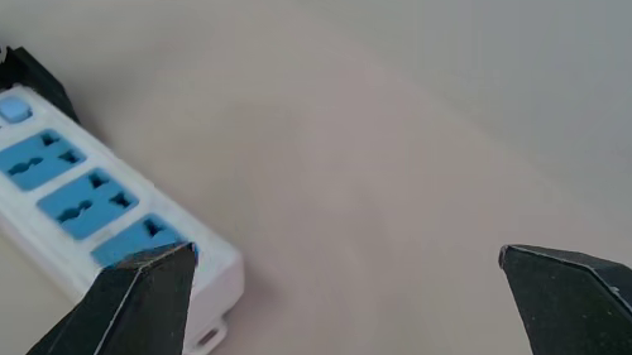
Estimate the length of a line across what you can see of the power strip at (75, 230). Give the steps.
Actual size ≈ 6.0 cm
Opposite edges: (44, 270), (127, 166)
Apparent size = sqrt((127 - 44)^2 + (270 - 166)^2) = 133 px
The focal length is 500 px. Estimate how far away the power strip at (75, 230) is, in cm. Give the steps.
Distance from the camera = focal length * actual size / apparent size = 500 * 6.0 / 133 = 22.6 cm
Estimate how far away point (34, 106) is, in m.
0.267
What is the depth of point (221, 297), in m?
0.216
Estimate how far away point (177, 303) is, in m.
0.093
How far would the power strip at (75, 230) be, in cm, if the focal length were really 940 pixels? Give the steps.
Distance from the camera = focal length * actual size / apparent size = 940 * 6.0 / 133 = 42.4 cm
